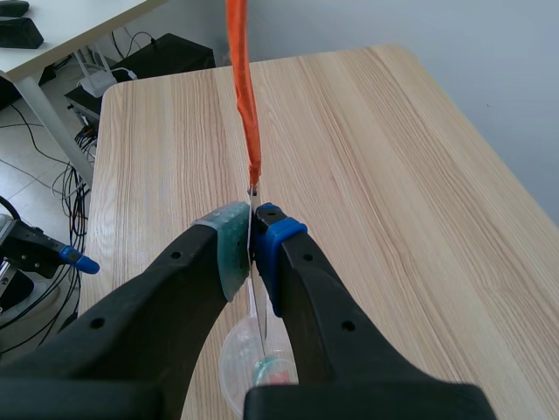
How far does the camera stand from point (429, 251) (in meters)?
0.427

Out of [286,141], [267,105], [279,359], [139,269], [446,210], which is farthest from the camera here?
[267,105]

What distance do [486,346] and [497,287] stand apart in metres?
0.074

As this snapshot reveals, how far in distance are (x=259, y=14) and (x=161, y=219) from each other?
1077 millimetres

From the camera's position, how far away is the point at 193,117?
0.582 metres

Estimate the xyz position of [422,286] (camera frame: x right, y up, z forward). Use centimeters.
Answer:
(16.1, -9.2, 40.0)

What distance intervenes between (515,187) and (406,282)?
23.2 centimetres

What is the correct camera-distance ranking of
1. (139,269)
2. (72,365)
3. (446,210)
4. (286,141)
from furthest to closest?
(286,141) > (446,210) > (139,269) > (72,365)

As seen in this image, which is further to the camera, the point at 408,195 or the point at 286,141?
the point at 286,141

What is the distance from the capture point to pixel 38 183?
4.735 ft

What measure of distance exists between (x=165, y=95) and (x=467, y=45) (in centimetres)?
62.0

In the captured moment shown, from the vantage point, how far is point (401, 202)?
47.2 cm

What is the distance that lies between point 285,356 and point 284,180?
0.244 meters

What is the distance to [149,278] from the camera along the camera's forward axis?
77mm

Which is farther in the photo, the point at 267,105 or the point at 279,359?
the point at 267,105

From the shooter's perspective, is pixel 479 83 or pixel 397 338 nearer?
pixel 397 338

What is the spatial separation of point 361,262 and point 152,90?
0.491 metres

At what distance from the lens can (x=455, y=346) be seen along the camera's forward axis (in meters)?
0.361

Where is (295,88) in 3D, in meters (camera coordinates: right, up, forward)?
(0.019, 0.218, 0.625)

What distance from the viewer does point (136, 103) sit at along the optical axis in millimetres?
610

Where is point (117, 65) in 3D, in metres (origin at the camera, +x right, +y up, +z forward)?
(-0.559, 0.476, 1.127)

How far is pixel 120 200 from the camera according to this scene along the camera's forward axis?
1.587ft

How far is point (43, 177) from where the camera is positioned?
146.3 centimetres
